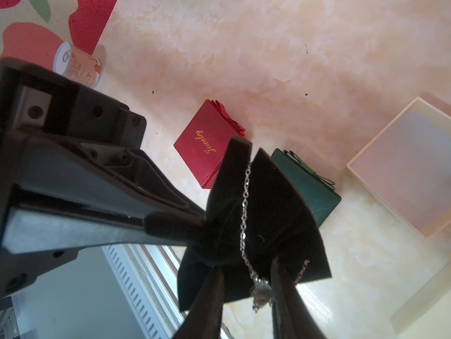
Q1. Where the cream lift-off lid jewelry box at (430, 167) is the reference, is the red jewelry box at (207, 147) right or left of it in the photo?
A1. left

Q2. If the gripper travels 10 centimetres the way it's pointing, do its fingertips stop short of the point level with the red jewelry box at (207, 147)?
A2. Yes

